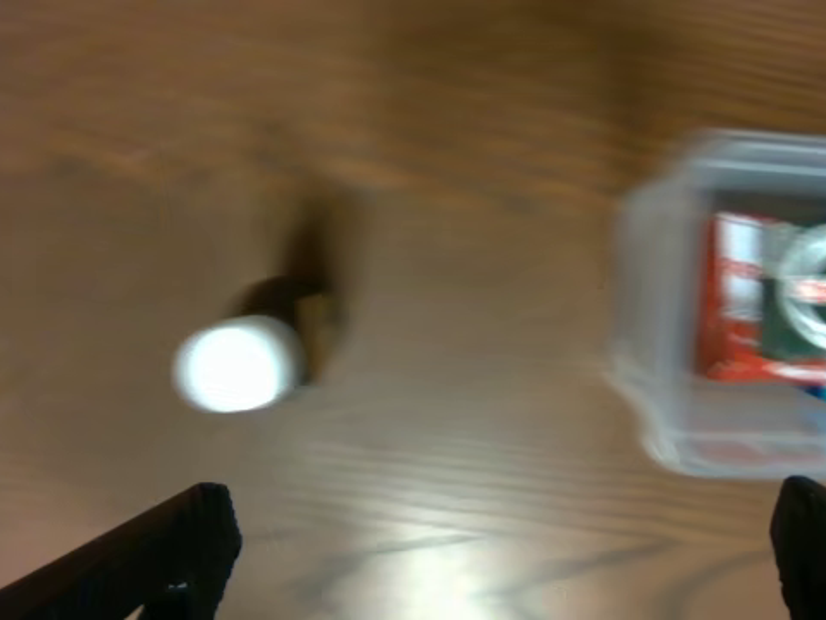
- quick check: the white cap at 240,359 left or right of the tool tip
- left
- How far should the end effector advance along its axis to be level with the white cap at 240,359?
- 8.6 centimeters
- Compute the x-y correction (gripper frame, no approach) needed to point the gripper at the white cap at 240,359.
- 8.2 centimeters left and 2.2 centimeters down
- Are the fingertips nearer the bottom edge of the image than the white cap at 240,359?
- yes
